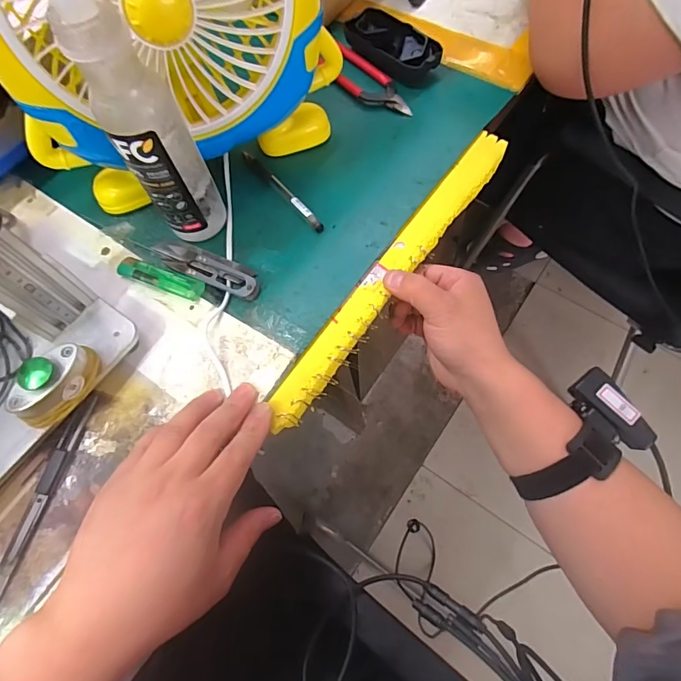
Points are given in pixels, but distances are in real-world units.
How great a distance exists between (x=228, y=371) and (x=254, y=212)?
0.162m

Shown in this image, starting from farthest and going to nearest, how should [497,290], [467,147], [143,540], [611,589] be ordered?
[497,290] > [467,147] > [611,589] > [143,540]

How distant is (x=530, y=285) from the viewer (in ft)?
3.870

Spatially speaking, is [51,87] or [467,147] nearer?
[51,87]

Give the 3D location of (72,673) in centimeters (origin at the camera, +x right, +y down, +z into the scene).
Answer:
(-13.1, 16.3, 21.8)

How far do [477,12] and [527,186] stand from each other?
0.266 m

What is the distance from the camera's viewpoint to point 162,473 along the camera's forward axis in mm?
271

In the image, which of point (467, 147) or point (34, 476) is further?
point (467, 147)

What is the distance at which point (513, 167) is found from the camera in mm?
683

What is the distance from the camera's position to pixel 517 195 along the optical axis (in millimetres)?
716

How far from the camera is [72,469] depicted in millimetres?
327

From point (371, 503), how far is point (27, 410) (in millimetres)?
807

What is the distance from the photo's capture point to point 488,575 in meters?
0.903

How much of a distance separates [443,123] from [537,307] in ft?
2.730

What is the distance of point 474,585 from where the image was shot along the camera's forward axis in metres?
0.905

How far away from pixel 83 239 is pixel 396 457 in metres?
0.801

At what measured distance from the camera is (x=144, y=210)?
1.396 feet

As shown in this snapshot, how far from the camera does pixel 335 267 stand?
1.207ft

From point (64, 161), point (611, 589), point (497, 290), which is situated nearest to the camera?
point (611, 589)

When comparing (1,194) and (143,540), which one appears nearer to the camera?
(143,540)

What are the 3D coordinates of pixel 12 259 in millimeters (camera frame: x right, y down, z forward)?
(-212, -52, 292)

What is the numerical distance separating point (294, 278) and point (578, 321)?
96.8 cm

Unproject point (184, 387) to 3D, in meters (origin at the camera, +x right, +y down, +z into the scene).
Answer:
(-0.119, 0.036, 0.342)
